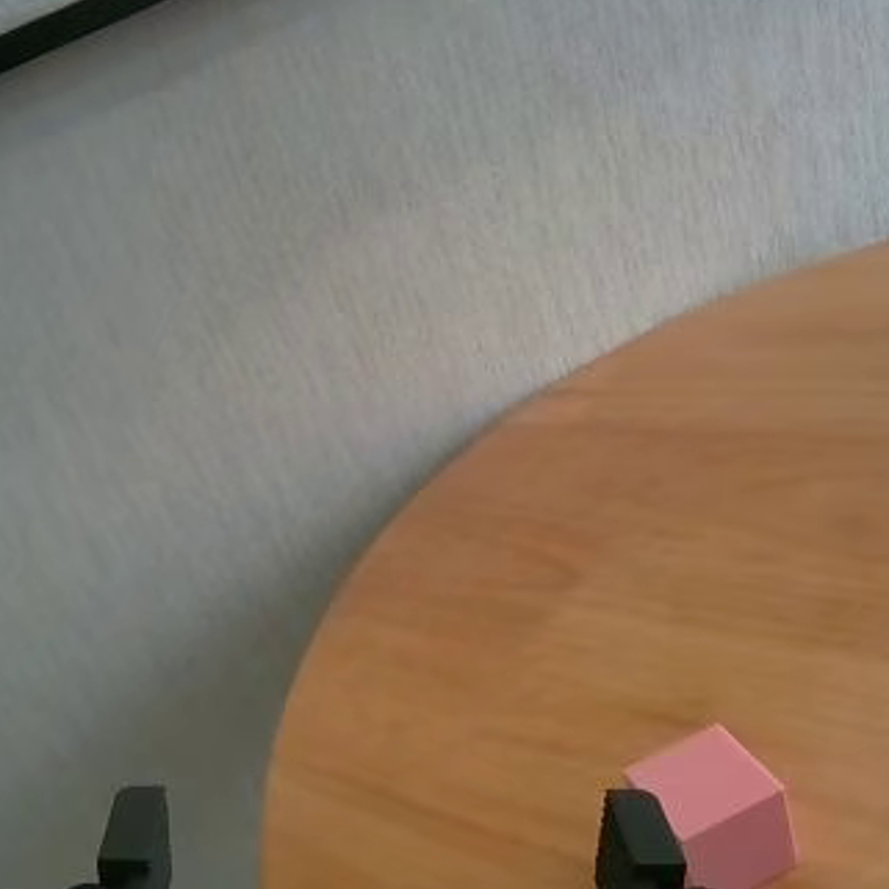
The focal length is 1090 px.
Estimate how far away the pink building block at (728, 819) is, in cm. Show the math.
Actual size ≈ 4.1 cm
Edges: (681, 742), (766, 882)
Size in the image = √((766 − 681)² + (882 − 742)²) = 164 px
Depth = focal length × actual size ÷ size in the image = 1090 × 4.1 ÷ 164 = 27.2 cm
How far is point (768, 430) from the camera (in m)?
0.457
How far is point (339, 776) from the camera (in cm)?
38.1
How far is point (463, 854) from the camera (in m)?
0.331
